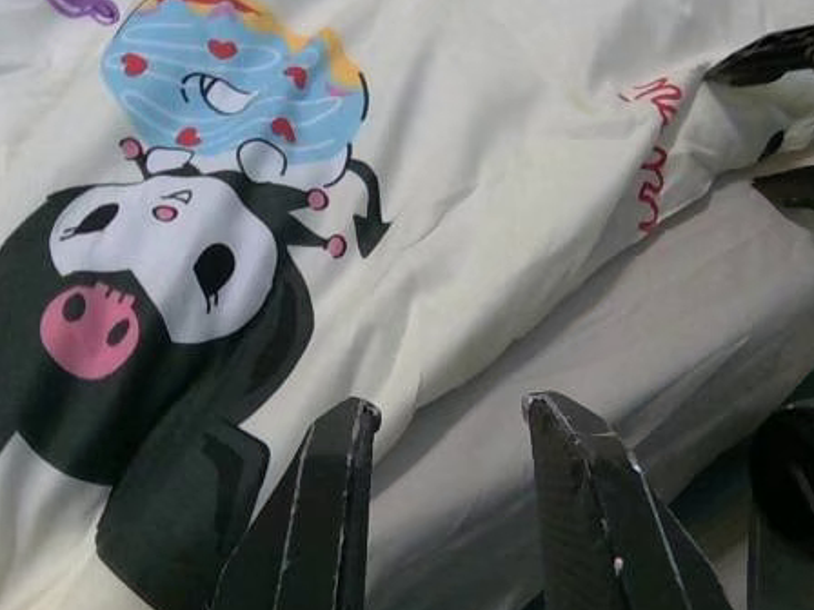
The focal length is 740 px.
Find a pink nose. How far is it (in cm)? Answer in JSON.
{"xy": [88, 324], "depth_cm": 28.7}
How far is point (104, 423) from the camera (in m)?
0.280
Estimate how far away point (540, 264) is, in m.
0.334
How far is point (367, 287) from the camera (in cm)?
32.1
